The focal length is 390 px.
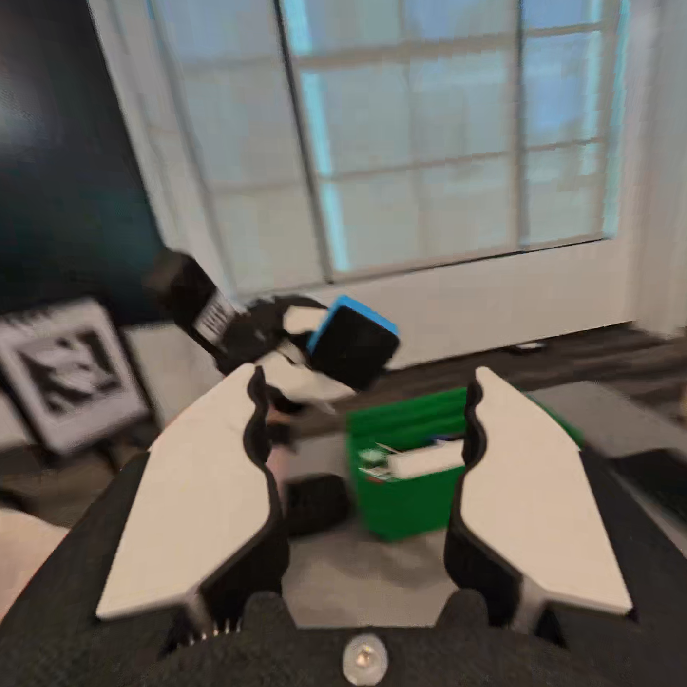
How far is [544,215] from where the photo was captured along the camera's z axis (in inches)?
119.12

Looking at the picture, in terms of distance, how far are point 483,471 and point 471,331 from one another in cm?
318.7

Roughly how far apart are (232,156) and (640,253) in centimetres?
310.2

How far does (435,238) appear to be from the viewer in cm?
300.5

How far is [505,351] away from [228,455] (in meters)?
3.355

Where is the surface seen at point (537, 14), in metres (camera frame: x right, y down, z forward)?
(1.286, -2.114, 2.728)

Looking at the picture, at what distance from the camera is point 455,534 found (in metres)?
0.068

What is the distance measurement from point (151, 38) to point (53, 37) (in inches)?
62.54

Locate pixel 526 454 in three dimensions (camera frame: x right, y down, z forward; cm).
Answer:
(4.2, 2.5, 8.3)

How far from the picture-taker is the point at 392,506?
46.7cm

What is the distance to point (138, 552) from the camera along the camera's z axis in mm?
67

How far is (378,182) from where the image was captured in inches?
113.76

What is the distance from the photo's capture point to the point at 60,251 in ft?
4.471

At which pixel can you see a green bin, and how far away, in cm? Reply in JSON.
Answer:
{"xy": [402, 495], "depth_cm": 46.1}

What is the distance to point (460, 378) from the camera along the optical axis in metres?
2.766
